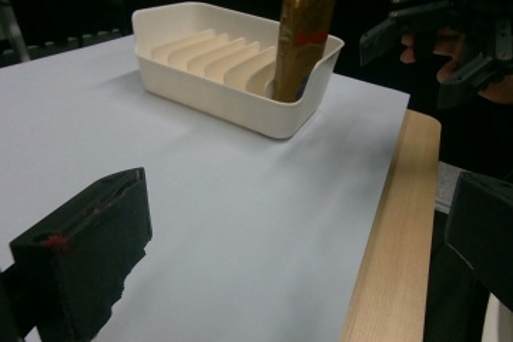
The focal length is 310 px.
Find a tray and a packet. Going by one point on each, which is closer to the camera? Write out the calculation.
Tray: pixel (203, 86), depth ≈ 34.6 cm
Packet: pixel (299, 54), depth ≈ 31.1 cm
Compare the depths: 31.1 < 34.6
Closer: packet
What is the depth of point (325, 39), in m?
0.318
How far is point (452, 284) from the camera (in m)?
0.280
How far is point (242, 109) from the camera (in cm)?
34.0
